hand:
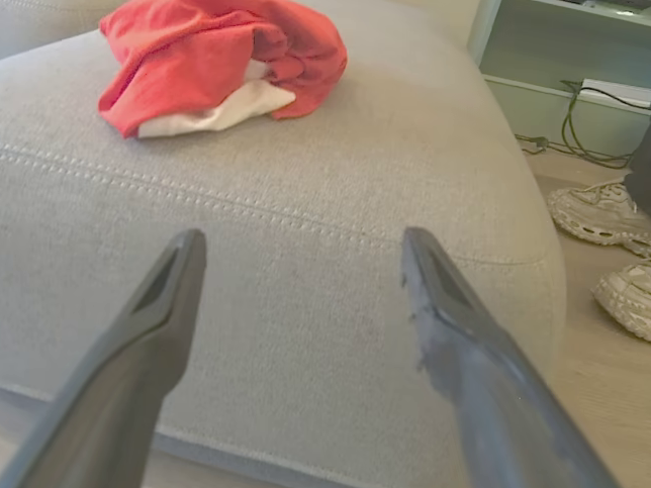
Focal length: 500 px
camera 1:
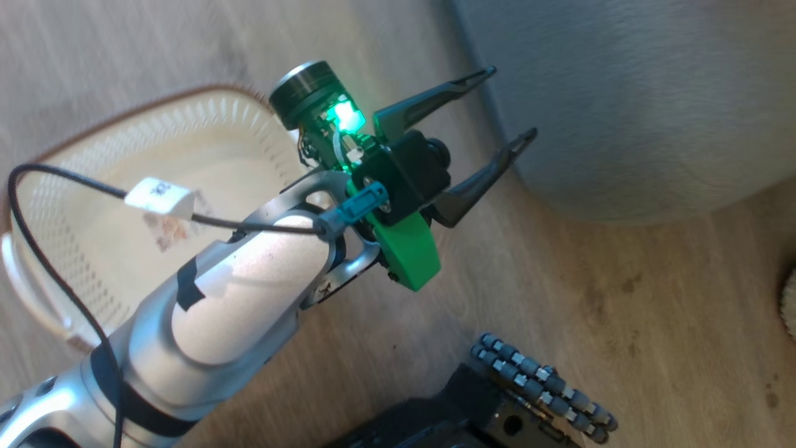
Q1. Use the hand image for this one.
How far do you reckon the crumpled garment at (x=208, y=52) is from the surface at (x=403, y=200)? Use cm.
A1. 17.4

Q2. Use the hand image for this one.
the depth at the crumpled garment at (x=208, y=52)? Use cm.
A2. 33.7

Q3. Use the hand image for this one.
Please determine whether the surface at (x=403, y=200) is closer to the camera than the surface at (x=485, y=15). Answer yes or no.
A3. yes

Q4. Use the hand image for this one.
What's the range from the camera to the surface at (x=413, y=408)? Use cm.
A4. 37.0

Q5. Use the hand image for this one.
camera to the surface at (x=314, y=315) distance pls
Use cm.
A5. 34.7

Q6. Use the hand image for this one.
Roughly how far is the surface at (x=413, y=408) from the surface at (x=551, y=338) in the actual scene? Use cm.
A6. 10.9

